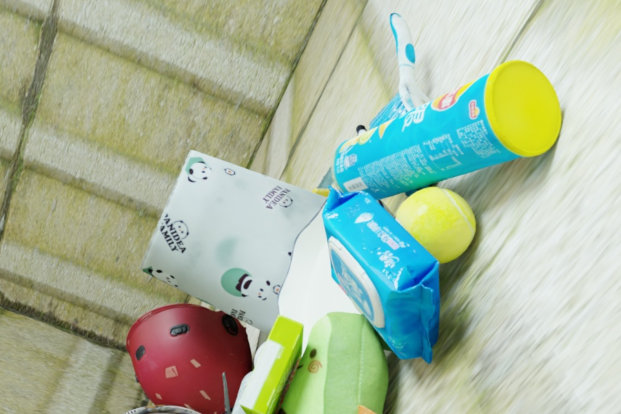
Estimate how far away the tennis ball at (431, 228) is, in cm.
53.4
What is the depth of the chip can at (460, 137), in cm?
54.7
